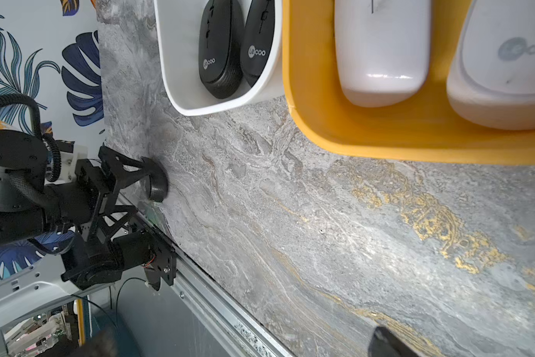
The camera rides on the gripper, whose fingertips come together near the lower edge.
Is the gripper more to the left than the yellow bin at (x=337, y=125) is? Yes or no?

Yes.

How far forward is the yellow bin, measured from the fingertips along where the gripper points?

Approx. 112 mm.

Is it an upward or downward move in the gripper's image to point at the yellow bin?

Up.

